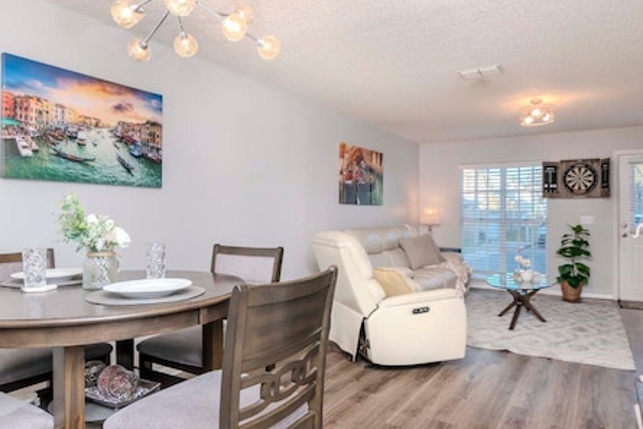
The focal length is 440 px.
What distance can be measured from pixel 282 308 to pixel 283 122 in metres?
3.22

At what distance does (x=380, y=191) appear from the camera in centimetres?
608

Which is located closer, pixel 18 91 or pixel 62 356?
pixel 62 356

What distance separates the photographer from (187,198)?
3166 millimetres

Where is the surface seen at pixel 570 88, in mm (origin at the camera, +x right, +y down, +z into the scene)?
(2276, -1154, 4102)

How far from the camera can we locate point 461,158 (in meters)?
7.14

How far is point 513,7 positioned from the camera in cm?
247

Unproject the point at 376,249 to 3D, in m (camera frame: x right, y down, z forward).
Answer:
(0.62, 0.39, 5.02)

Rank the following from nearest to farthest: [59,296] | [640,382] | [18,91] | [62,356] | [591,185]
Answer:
[62,356] → [59,296] → [18,91] → [640,382] → [591,185]

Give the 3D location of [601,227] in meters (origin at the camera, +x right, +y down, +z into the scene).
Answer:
(3.84, 0.18, 6.17)

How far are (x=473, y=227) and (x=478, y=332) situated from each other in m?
2.99

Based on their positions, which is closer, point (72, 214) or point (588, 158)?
point (72, 214)

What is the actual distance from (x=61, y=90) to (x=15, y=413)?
5.94 ft

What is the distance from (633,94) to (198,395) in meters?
4.79

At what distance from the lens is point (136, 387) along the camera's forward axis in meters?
1.69

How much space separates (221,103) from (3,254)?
6.40 feet

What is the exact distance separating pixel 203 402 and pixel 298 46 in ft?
8.05

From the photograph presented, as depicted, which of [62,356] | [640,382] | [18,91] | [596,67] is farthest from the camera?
[596,67]

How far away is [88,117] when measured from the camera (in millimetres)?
2535

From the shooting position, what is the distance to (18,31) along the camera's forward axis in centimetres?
226

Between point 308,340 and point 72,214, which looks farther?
point 72,214

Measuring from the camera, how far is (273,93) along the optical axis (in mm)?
4048

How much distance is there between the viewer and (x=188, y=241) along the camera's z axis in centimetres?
317
